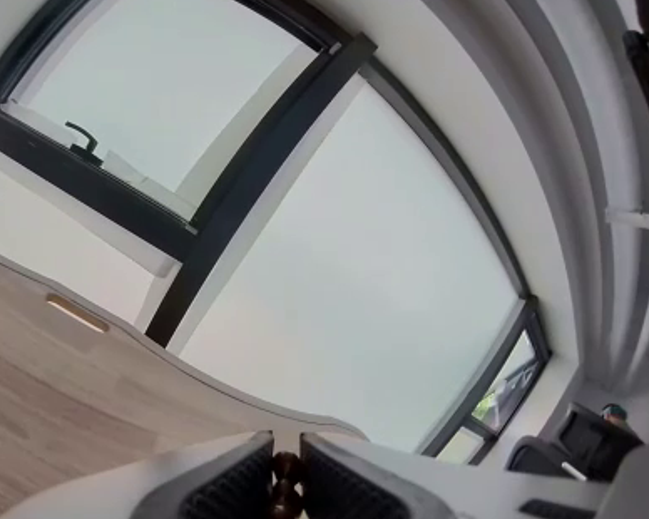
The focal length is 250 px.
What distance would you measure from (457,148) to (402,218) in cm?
40.0

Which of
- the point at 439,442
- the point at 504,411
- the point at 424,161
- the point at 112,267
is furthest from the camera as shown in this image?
the point at 504,411

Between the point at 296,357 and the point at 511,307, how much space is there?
1.423 metres

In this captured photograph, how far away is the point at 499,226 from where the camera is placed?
1.207 metres

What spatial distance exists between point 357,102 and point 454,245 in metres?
0.731

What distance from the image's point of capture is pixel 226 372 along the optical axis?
0.783 metres

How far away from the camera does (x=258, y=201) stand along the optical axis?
78.0cm

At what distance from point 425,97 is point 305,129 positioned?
1.736 ft

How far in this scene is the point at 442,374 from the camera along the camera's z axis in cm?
125.6

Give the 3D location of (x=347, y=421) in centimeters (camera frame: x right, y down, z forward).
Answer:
(12.6, 74.3, 103.1)

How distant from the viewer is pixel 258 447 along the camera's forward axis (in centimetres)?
7.0

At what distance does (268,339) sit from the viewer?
0.836 m

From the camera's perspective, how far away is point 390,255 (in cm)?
100.7

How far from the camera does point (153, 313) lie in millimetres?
592

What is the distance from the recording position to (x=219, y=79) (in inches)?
26.89

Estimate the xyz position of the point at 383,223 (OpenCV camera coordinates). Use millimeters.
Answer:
(225, -139, 978)

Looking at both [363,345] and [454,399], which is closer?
[363,345]

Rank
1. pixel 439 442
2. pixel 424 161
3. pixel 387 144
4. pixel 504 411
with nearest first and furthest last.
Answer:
pixel 387 144
pixel 424 161
pixel 439 442
pixel 504 411

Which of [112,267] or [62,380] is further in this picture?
[112,267]

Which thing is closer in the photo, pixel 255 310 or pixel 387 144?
pixel 255 310

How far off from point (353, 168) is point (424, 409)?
50.58 inches

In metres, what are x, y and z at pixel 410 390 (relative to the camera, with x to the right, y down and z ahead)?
(0.461, 0.652, 1.170)

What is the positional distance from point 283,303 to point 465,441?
6.172ft
